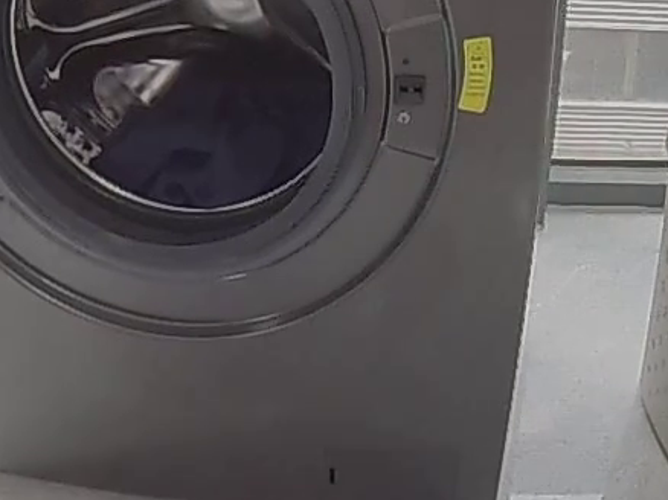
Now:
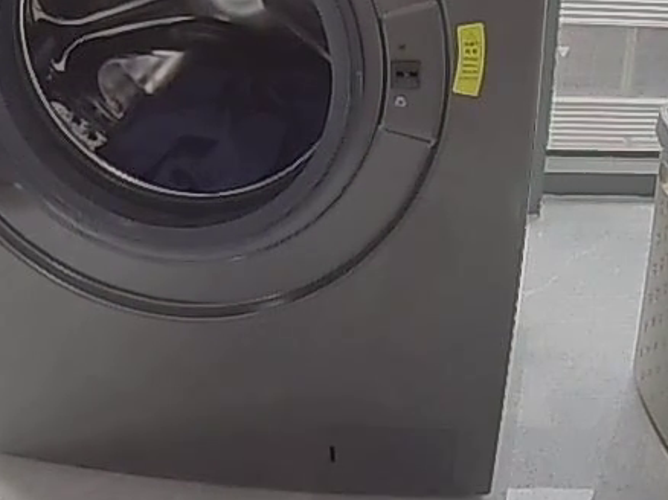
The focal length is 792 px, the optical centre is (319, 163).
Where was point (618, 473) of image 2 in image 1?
[623, 492]
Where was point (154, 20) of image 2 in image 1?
[151, 28]
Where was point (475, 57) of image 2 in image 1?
[481, 72]
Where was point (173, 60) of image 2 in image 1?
[169, 69]
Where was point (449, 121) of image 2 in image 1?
[453, 137]
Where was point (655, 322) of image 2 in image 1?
[661, 339]
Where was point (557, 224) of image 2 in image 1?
[560, 235]
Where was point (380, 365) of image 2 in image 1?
[381, 385]
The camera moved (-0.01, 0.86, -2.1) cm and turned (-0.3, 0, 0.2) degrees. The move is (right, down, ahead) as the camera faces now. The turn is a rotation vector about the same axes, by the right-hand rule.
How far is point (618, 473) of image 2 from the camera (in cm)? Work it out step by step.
Match in image 1: (623, 492)
Lens distortion: too large to triangulate
Depth ≈ 80.1 cm
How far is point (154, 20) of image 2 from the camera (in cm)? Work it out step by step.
Match in image 1: (151, 28)
Lens distortion: small
Corrected for the turn = (151, 28) rotated by (0.3, 0, -0.2) degrees = (150, 24)
Parallax in x = 150 − 154 = -4 px, too small to triangulate
Depth ≈ 64.8 cm
